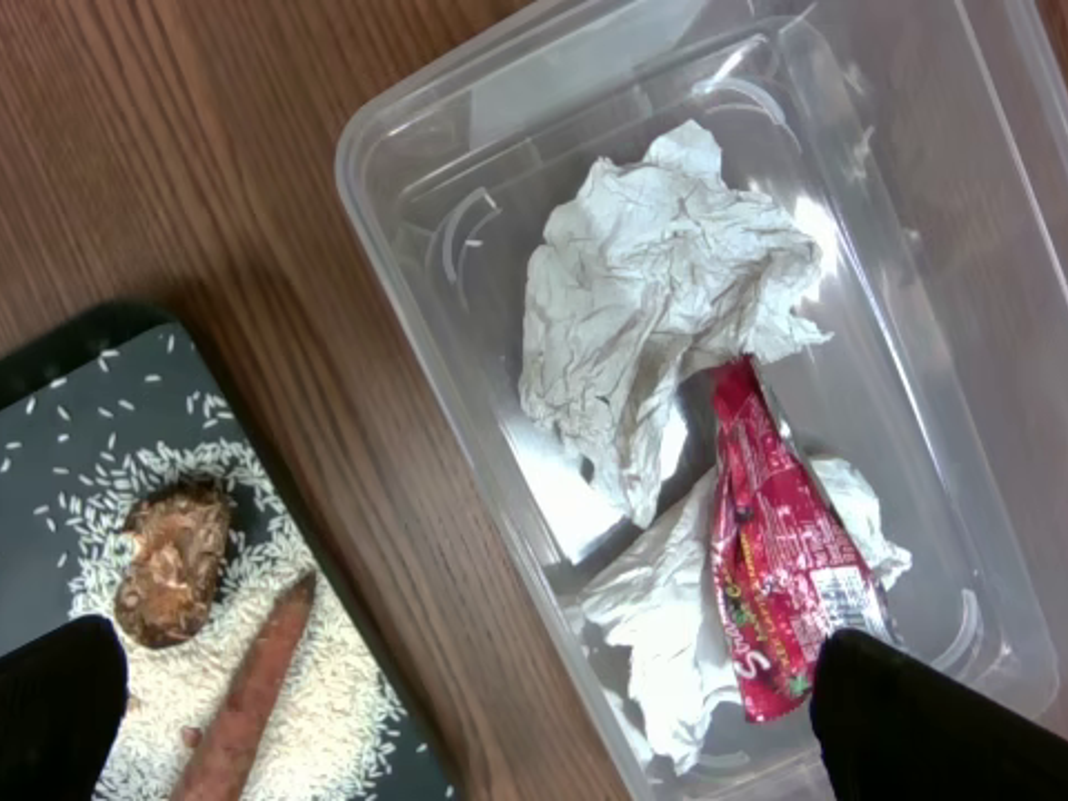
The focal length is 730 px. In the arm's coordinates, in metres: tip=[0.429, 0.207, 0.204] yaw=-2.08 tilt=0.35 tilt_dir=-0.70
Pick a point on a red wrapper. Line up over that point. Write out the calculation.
Red wrapper: pixel (797, 590)
Going straight down, the gripper lands at: (435, 425)
Error right in the picture ≈ 0.136 m
Error up in the picture ≈ -0.056 m
Picture right, in the arm's axes = (cos(yaw), sin(yaw)) = (cos(-2.08), sin(-2.08)) = (-0.487, -0.873)
Picture up, in the arm's axes = (-sin(yaw), cos(yaw)) = (0.873, -0.487)
Move = error right × picture right + error up × picture up = 0.136 × (-0.487, -0.873) + (-0.056) × (0.873, -0.487) = (-0.115, -0.091) m
Goal = tip + move = (0.429, 0.207) + (-0.115, -0.091) = (0.314, 0.116) m
Distance to move = √((-0.115)² + (-0.091)²) = 0.147 m
Lined up already (within 0.02 m)? 0.147 ≥ 0.02, so no
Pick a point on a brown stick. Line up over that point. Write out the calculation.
Brown stick: pixel (219, 766)
Going straight down, the gripper lands at: (435, 425)
Error right in the picture ≈ -0.087 m
Error up in the picture ≈ -0.134 m
Picture right, in the arm's axes = (cos(yaw), sin(yaw)) = (cos(-2.08), sin(-2.08)) = (-0.487, -0.873)
Picture up, in the arm's axes = (-sin(yaw), cos(yaw)) = (0.873, -0.487)
Move = error right × picture right + error up × picture up = -0.087 × (-0.487, -0.873) + (-0.134) × (0.873, -0.487) = (-0.075, 0.141) m
Goal = tip + move = (0.429, 0.207) + (-0.075, 0.141) = (0.354, 0.348) m
Distance to move = √((-0.075)² + 0.141²) = 0.160 m
Lined up already (within 0.02 m)? 0.160 ≥ 0.02, so no
